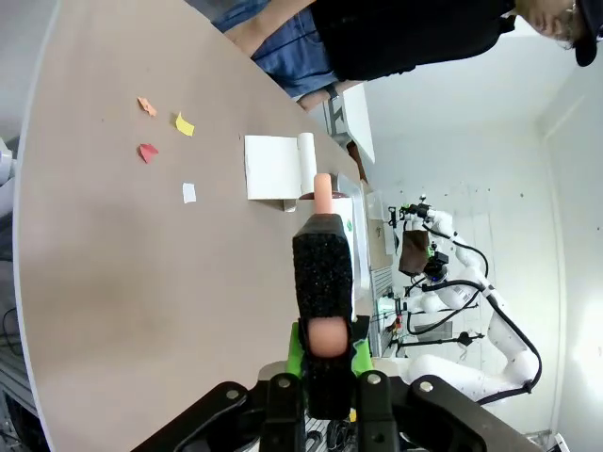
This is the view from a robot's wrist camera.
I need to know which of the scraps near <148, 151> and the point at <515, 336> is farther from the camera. point at <515, 336>
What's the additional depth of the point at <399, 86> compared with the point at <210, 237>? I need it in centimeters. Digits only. 288.9
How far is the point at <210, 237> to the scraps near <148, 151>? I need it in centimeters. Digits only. 13.5
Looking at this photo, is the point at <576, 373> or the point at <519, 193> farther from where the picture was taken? point at <519, 193>
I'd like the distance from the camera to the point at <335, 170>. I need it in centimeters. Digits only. 99.7
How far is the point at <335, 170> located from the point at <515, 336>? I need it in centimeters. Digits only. 82.1
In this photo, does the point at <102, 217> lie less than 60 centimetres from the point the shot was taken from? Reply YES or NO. YES.
